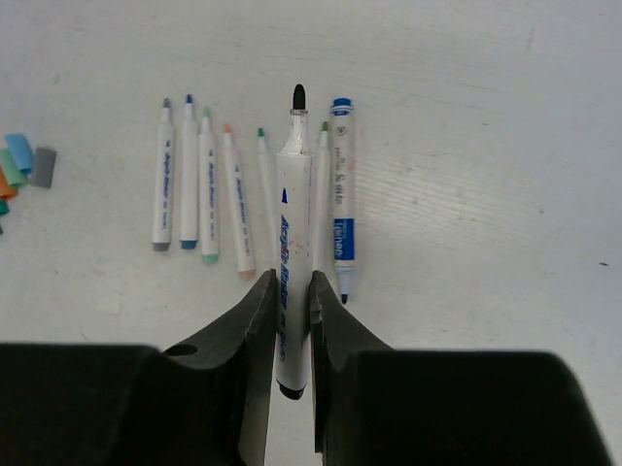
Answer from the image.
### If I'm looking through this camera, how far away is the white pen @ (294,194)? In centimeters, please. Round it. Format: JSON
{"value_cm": 12}

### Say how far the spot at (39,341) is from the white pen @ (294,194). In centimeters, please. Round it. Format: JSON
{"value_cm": 30}

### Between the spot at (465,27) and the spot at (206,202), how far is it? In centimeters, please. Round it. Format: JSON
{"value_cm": 21}

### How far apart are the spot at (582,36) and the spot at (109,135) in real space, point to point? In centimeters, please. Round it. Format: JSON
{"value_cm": 34}

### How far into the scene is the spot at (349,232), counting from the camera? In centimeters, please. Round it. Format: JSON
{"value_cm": 26}

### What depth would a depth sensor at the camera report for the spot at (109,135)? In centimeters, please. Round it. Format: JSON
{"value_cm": 29}

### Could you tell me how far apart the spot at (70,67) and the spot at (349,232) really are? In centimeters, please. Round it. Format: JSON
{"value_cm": 25}

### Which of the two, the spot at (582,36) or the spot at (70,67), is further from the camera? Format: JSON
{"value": "spot at (70,67)"}

